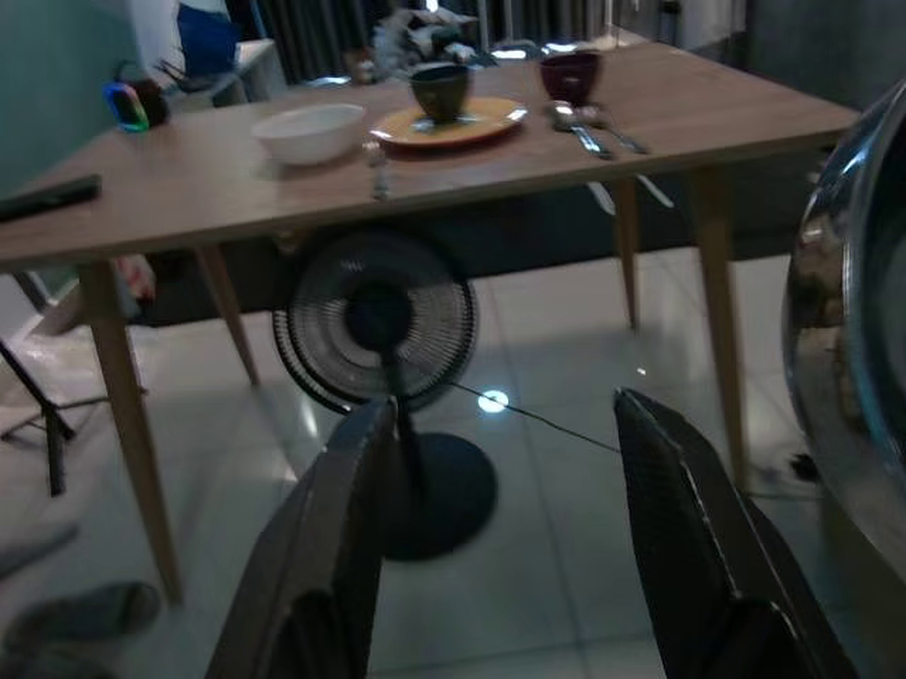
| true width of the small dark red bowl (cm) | 7.4 |
